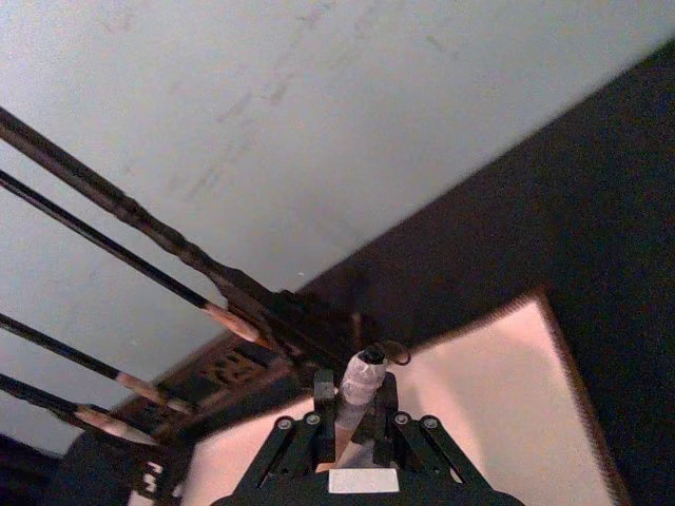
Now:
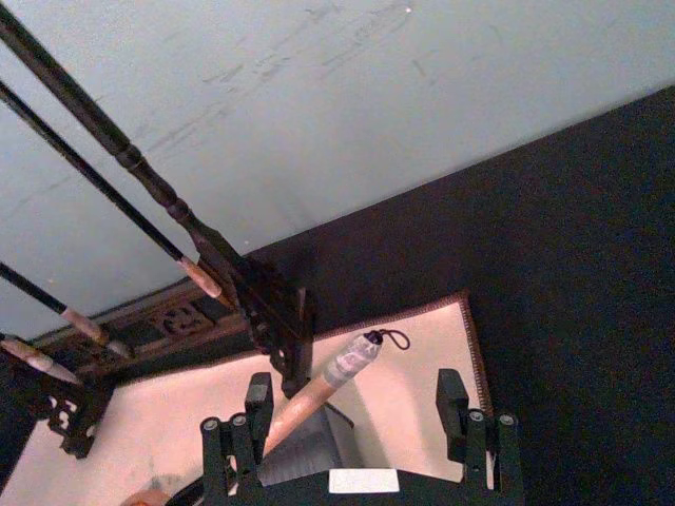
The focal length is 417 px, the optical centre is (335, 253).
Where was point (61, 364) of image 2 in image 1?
[136, 427]
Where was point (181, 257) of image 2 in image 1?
[206, 305]
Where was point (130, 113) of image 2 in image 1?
[159, 169]
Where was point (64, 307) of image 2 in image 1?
[117, 372]
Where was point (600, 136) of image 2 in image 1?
out of view
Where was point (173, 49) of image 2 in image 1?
[181, 96]
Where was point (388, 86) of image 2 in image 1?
[406, 74]
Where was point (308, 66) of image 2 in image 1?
[315, 77]
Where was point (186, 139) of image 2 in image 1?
[216, 182]
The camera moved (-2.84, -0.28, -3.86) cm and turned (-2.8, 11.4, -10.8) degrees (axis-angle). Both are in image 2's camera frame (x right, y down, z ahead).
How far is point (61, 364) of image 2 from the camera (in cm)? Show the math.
In image 1: (136, 427)
Lens distortion: small
Corrected for the turn = (136, 427) rotated by (2.8, -11.4, 10.8) degrees = (-5, 372)
Parallax in x = -5 - 61 = -66 px
Pixels from centre = -5 - 335 = -340 px
Depth = (focal length * move right - pixels from centre * move ahead) / parallax = (417 * (-2.84) - (-340) * (-3.86)) / (-66) = (-1184.28 - 1312.4) / (-66) = -2496.68 / (-66) = 37.8 cm
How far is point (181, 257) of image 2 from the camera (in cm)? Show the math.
In image 1: (206, 305)
Lens distortion: small
Corrected for the turn = (206, 305) rotated by (2.8, -11.4, 10.8) degrees = (102, 253)
Parallax in x = 102 - 181 = -79 px
Pixels from centre = 102 - 335 = -233 px
Depth = (focal length * move right - pixels from centre * move ahead) / parallax = (417 * (-2.84) - (-233) * (-3.86)) / (-79) = (-1184.28 - 899.38) / (-79) = -2083.66 / (-79) = 26.4 cm
